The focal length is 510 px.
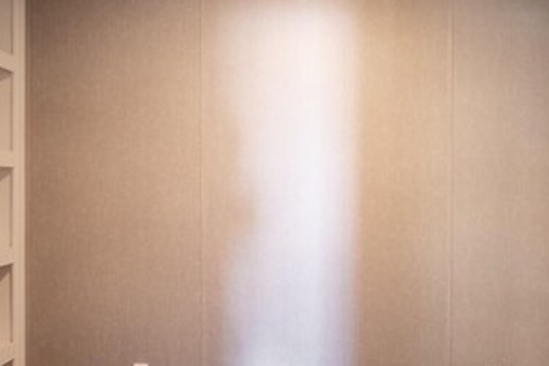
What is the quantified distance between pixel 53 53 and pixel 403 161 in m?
1.81

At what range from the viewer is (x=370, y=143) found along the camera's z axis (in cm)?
248

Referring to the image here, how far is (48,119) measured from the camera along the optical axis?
264cm

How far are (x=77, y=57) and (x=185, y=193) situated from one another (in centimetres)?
86

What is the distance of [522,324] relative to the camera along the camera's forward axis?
7.85 feet

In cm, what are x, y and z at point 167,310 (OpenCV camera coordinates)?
(-52, 63, 257)

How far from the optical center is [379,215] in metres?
2.47

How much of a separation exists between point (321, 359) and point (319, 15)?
168 cm

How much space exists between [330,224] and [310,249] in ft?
0.52

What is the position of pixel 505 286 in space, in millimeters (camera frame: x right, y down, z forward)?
(1124, 501, 2406)

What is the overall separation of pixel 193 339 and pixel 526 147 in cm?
188

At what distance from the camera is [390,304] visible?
2.46 meters

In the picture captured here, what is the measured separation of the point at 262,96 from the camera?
2.54 meters

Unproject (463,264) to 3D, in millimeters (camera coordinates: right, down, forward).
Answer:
(923, 396, 2426)

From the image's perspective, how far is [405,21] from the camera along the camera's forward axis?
8.12 ft

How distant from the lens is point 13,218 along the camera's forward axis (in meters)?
2.57

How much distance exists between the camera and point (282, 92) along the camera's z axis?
8.31 feet

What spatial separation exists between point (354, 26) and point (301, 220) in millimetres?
982
